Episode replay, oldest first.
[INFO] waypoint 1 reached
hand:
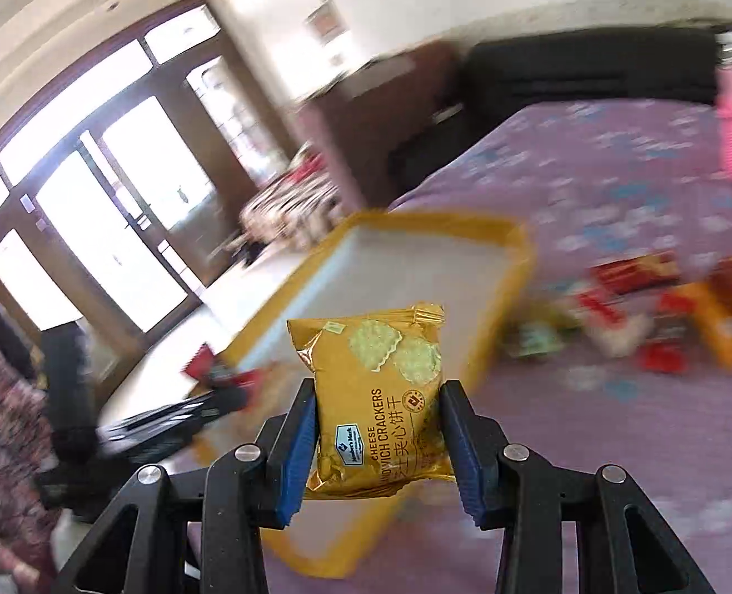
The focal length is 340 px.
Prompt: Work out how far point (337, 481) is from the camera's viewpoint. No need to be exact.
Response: 9 centimetres

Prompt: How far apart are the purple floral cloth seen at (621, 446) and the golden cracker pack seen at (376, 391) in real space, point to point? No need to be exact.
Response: 17 centimetres

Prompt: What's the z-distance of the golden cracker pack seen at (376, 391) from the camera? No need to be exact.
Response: 10 centimetres

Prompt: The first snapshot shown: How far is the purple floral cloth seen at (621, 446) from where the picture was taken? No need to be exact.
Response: 15 centimetres

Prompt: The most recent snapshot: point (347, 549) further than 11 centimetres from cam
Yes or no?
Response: Yes

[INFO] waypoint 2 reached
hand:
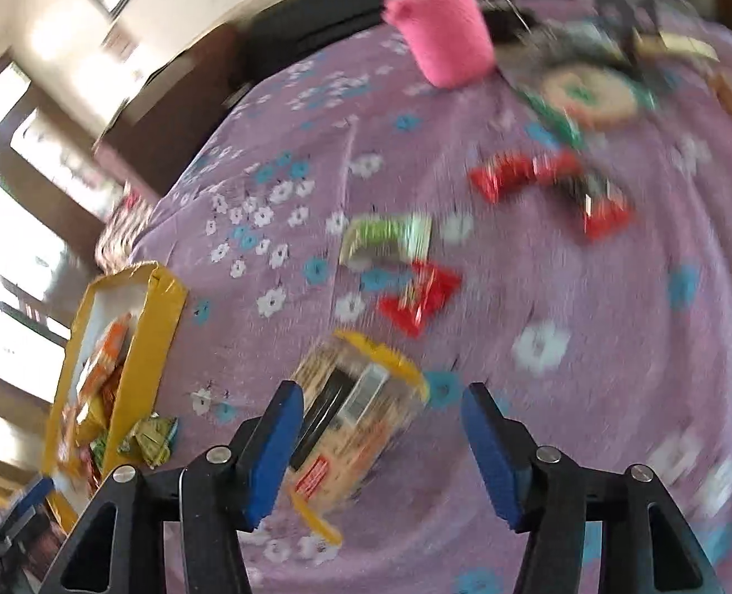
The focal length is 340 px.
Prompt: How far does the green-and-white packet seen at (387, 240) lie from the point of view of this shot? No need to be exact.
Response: 20 centimetres

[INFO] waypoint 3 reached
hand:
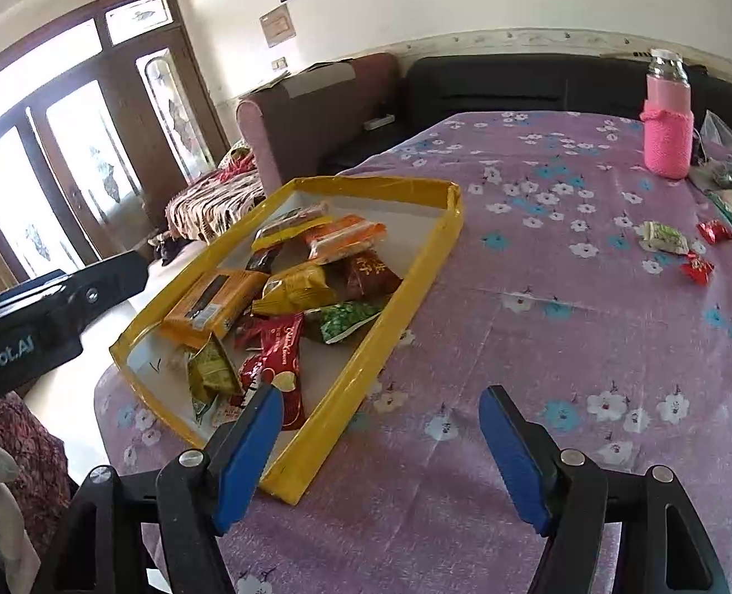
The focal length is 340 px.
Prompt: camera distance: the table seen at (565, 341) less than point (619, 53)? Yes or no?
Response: Yes

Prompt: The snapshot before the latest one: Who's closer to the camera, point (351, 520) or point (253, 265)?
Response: Point (351, 520)

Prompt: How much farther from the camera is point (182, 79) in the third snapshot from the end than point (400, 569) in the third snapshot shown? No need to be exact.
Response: 219 centimetres

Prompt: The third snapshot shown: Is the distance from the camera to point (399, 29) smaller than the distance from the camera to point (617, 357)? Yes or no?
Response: No

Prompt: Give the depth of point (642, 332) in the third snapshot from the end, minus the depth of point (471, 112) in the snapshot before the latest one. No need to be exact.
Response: -5 centimetres

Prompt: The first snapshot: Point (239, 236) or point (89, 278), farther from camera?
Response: Point (239, 236)

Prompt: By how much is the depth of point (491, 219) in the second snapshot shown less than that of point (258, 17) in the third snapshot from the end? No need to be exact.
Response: 197 centimetres

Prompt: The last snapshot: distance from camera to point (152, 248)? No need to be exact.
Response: 267 centimetres

